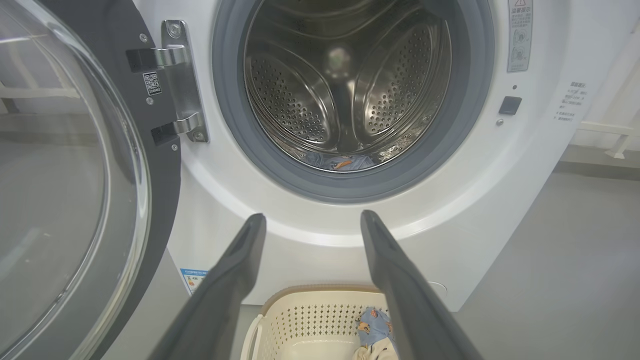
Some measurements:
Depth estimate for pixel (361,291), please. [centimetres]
45.3 cm.
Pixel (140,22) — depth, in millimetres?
216 mm.
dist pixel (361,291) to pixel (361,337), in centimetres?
9.0 cm.
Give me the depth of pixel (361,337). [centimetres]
45.9 cm.
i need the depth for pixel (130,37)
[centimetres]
21.0 cm.
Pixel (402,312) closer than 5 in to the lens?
Yes.
